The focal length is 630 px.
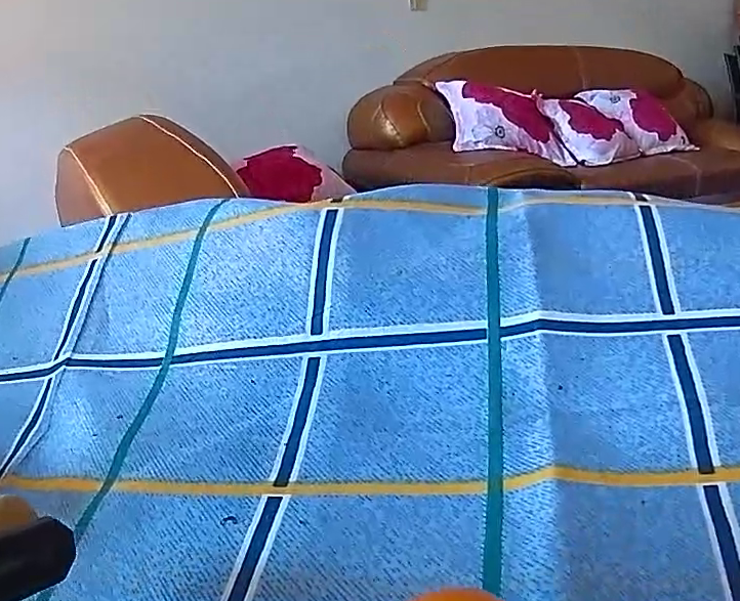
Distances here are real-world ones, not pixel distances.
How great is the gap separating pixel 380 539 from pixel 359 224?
16.4 centimetres

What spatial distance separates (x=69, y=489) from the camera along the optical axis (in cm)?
23.9

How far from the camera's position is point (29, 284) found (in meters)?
0.37

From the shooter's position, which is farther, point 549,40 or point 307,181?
point 549,40

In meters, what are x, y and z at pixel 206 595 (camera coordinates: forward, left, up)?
(0.178, 0.054, -0.090)

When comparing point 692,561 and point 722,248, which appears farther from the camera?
point 722,248

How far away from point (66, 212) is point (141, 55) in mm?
1006

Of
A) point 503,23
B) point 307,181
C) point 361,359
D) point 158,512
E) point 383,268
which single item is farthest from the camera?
point 503,23

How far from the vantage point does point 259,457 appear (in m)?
0.24

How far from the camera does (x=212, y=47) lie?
236.5cm

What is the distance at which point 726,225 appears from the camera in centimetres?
27.2

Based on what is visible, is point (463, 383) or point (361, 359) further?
point (361, 359)

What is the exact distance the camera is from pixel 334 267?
0.974 feet

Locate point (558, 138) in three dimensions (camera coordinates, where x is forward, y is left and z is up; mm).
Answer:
(2320, -693, 656)

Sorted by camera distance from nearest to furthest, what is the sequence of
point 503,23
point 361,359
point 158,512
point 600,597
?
1. point 600,597
2. point 158,512
3. point 361,359
4. point 503,23

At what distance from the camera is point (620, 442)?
0.21 meters

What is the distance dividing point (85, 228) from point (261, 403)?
20.8 centimetres

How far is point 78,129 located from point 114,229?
2.20m

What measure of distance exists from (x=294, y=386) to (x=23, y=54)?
242.0cm

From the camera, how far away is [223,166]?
51.33 inches

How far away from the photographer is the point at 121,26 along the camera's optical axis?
216.9cm

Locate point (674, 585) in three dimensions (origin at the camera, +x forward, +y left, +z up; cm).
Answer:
(15.2, -8.8, -7.9)

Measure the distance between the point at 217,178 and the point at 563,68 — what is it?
6.943 ft
